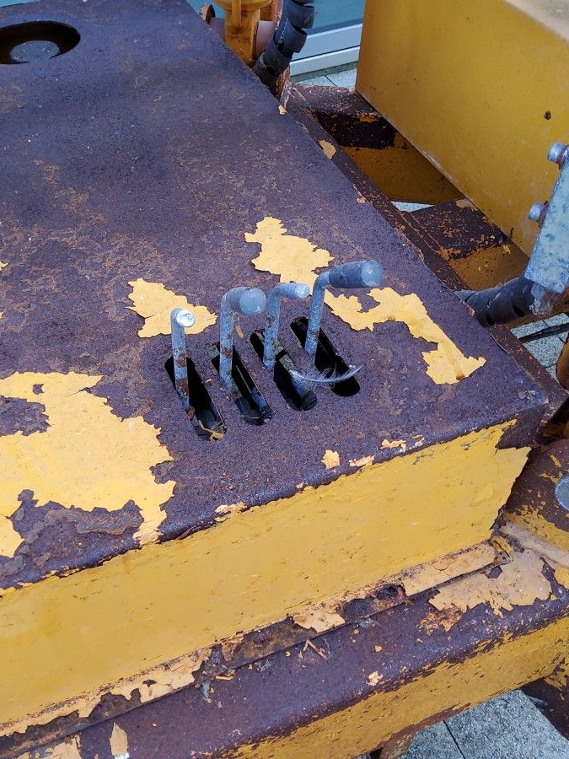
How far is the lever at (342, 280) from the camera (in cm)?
63.7
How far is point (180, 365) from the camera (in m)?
0.624
